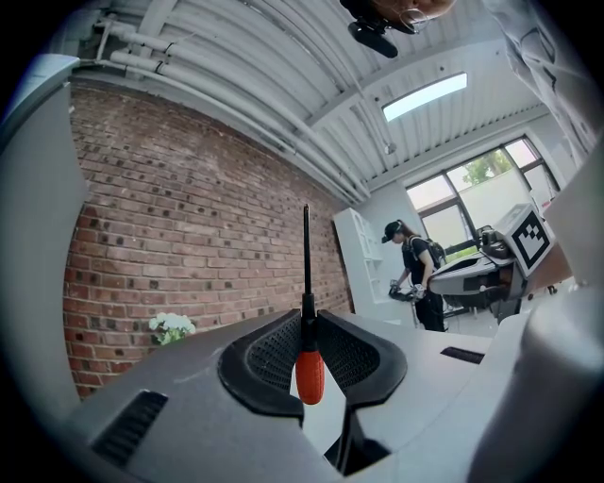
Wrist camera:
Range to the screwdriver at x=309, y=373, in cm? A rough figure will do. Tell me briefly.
9 centimeters.
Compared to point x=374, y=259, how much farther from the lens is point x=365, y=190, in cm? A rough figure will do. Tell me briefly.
51 centimeters.
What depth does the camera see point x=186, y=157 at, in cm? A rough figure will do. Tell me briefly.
It's about 68 centimeters away.
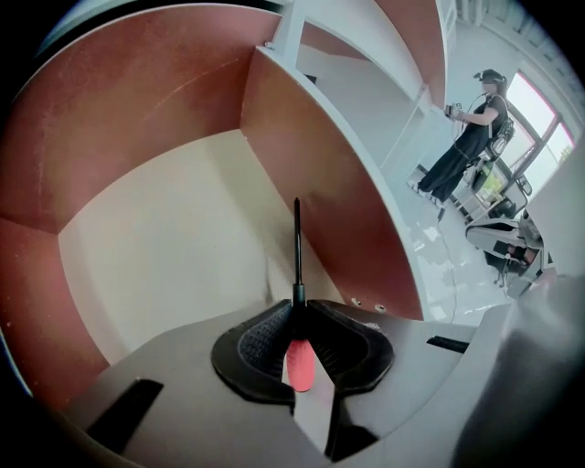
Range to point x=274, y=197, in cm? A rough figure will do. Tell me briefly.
14 centimeters.
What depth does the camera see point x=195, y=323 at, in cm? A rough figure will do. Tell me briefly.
It's about 9 centimeters away.
